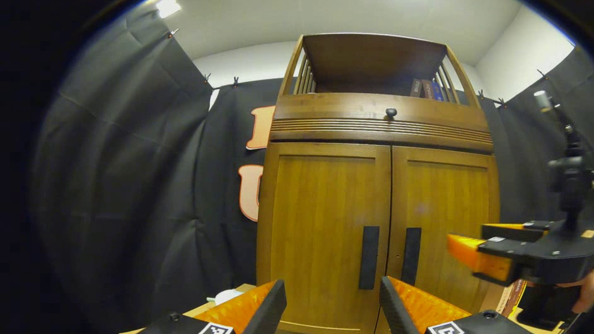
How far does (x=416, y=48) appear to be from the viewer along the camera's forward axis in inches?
22.29

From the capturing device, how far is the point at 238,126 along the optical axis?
1.142 m

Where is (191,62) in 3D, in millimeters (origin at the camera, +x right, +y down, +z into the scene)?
(-670, -735, 948)

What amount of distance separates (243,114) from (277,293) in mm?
1186

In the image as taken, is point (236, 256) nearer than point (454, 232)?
No

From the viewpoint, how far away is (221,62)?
175.5cm

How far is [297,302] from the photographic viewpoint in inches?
14.36

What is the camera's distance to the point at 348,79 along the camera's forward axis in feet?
2.920

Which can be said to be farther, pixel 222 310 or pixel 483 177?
pixel 483 177

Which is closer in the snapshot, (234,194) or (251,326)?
(251,326)

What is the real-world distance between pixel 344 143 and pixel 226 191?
32.96 inches

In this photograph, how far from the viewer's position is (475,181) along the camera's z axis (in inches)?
12.79

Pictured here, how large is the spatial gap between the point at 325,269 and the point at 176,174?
0.928 meters

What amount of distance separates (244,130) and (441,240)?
1083 mm

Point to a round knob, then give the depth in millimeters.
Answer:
(391, 112), 404 millimeters

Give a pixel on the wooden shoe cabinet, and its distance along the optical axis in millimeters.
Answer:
(378, 212), 370 millimeters

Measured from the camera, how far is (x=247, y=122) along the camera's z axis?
1.129 m

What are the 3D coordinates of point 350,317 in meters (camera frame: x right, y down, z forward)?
(0.105, 0.387, 0.324)

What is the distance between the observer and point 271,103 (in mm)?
1127
